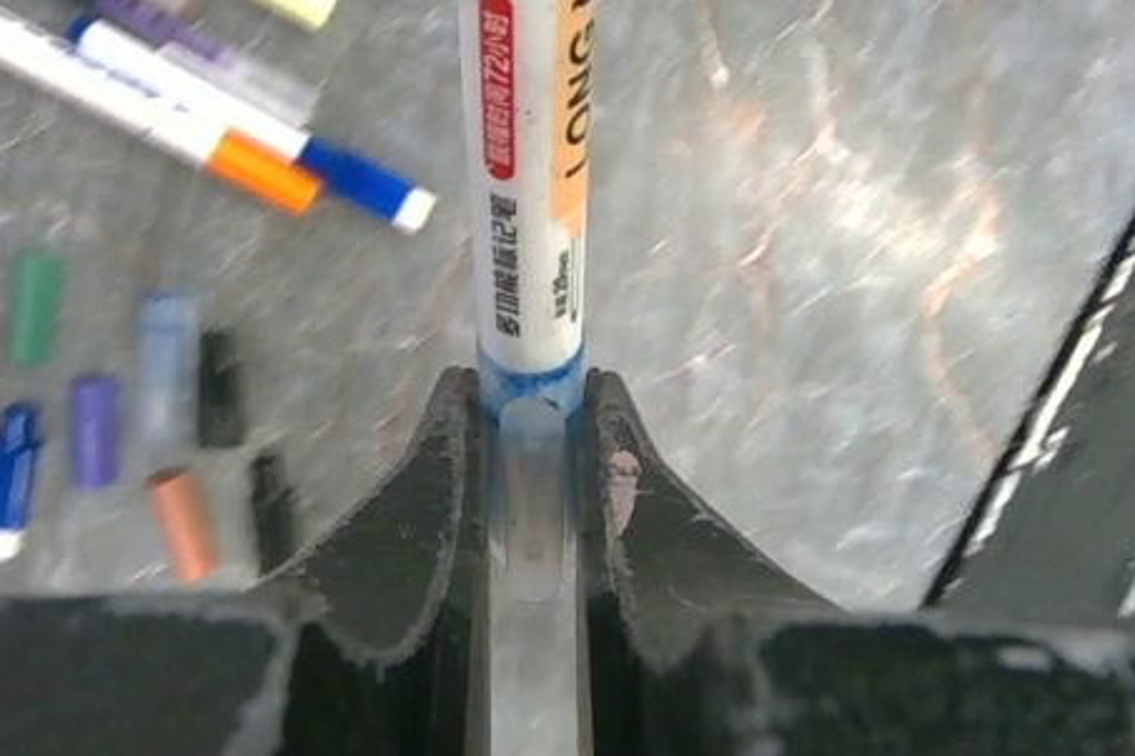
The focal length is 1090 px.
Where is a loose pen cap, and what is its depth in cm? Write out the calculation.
Location: (93, 429)
Edge pixels: (93, 376), (93, 489)
Span in pixels = 489 − 376 = 113 px
True span ≈ 3.2 cm
Depth = focal length × true span ÷ span in pixels = 1090 × 3.2 ÷ 113 = 30.9 cm
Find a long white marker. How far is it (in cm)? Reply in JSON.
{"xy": [527, 33], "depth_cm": 9.2}
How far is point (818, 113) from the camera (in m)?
0.347
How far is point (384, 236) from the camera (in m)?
0.323
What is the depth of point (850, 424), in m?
0.352
